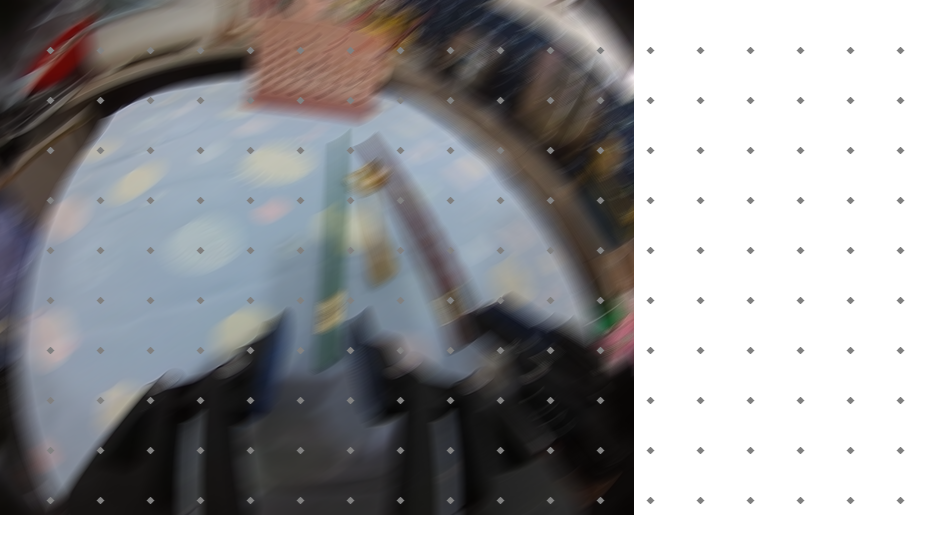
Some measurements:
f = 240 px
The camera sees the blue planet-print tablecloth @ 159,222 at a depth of 154mm.
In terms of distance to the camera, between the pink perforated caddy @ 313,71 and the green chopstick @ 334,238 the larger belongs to the pink perforated caddy.
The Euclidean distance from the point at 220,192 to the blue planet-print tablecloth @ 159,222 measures 55mm.
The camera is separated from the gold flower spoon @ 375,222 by 187mm.
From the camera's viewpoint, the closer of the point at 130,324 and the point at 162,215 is the point at 130,324.
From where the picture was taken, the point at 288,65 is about 250mm away.
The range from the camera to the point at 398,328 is 138mm.
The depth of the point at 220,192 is 180mm.
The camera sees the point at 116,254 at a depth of 132mm.
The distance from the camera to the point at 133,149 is 203mm.
